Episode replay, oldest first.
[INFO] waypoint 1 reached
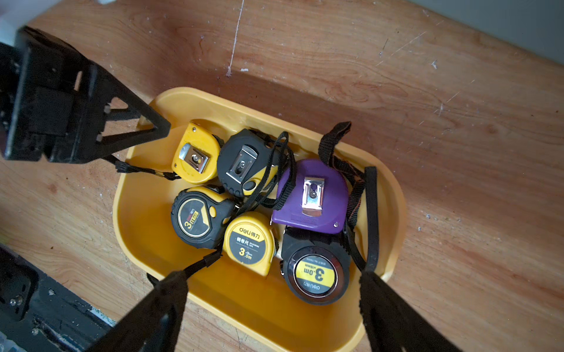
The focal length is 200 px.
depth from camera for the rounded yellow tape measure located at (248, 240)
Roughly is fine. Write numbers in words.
Nineteen centimetres.
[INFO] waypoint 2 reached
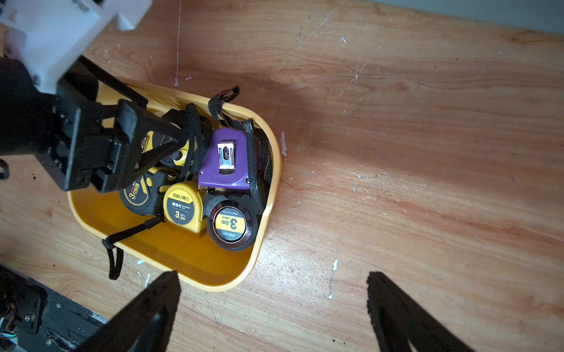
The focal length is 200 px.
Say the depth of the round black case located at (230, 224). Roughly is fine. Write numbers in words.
Twenty centimetres.
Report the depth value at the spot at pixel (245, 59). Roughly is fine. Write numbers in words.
Twenty-five centimetres.
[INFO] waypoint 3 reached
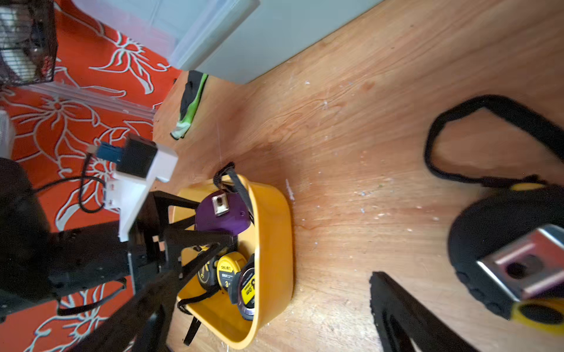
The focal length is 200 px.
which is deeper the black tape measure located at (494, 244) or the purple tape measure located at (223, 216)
The purple tape measure.
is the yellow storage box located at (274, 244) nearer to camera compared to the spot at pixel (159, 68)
Yes.
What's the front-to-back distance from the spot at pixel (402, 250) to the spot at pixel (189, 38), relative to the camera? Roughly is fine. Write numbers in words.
Six centimetres.
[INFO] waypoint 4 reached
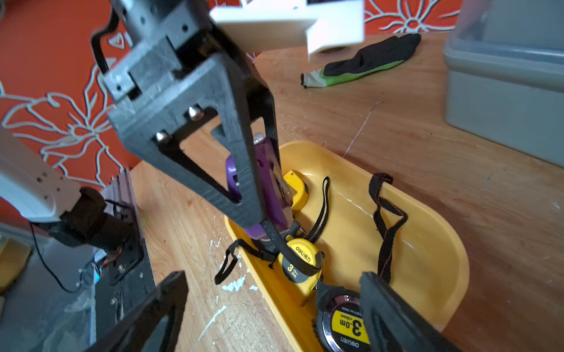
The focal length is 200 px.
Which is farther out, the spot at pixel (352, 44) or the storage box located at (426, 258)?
The storage box located at (426, 258).
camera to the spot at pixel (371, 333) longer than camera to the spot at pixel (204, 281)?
No.
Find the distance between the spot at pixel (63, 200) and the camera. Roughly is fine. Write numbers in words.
Thirty-two centimetres.
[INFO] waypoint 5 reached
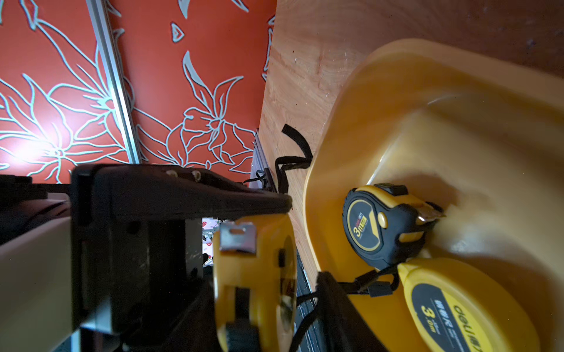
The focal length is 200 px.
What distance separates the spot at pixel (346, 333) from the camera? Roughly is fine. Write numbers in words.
Six centimetres.
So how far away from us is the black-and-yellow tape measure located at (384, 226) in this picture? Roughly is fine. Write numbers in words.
Fourteen centimetres.
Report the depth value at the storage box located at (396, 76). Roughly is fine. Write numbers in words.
Thirteen centimetres.
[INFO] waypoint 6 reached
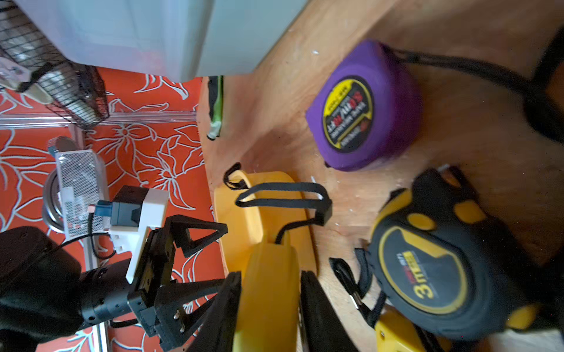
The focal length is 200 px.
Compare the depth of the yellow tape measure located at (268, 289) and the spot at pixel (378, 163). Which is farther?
The spot at pixel (378, 163).
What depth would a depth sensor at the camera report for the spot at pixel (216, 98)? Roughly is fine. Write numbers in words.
Forty-seven centimetres.
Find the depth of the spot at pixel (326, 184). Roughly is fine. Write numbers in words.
Twenty centimetres.
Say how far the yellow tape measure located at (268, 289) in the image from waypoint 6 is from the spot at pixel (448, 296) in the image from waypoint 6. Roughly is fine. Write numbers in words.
Eight centimetres.
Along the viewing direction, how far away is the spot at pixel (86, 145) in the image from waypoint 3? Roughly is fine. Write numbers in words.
Seventy-two centimetres.
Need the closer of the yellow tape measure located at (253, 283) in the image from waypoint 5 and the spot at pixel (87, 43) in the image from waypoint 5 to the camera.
The yellow tape measure located at (253, 283) in the image from waypoint 5.
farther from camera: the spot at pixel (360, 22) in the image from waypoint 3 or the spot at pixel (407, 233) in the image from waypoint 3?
The spot at pixel (360, 22) in the image from waypoint 3.
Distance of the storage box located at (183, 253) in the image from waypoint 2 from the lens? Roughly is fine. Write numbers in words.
Twenty-two centimetres.
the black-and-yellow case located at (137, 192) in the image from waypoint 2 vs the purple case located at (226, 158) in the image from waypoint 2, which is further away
The black-and-yellow case.
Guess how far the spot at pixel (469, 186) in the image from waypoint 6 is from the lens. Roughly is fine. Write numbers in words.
Ten centimetres.
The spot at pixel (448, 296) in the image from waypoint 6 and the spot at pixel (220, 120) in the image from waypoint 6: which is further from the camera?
The spot at pixel (220, 120) in the image from waypoint 6.
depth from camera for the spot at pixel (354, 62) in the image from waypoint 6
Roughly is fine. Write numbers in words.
Twelve centimetres.
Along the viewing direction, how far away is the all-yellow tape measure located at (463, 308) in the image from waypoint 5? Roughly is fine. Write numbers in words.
Ten centimetres.
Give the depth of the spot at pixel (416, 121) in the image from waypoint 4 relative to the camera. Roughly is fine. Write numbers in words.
Thirty-one centimetres.
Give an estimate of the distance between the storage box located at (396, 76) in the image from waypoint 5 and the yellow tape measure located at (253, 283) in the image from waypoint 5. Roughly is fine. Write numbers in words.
Fourteen centimetres.
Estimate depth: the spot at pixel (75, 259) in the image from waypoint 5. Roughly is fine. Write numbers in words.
Nine centimetres.
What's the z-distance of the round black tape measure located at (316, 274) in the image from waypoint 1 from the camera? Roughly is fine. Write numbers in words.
Sixteen centimetres.
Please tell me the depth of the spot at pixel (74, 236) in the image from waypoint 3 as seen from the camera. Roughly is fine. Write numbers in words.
Twenty centimetres.
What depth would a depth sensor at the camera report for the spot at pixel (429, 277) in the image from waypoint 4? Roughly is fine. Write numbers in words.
Twenty centimetres.
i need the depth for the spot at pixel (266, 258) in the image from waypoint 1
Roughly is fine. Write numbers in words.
Eighteen centimetres.
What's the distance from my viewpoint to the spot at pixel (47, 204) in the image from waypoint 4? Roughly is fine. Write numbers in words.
Thirty centimetres.
